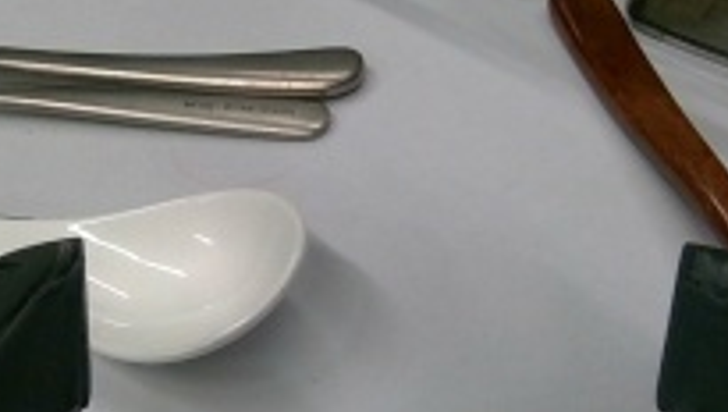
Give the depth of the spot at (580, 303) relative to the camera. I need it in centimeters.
15.4
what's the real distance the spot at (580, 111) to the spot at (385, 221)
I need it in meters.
0.058
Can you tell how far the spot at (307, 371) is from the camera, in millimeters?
148
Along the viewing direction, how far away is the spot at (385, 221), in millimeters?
172
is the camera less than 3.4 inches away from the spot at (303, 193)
no
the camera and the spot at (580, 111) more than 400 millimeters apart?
no
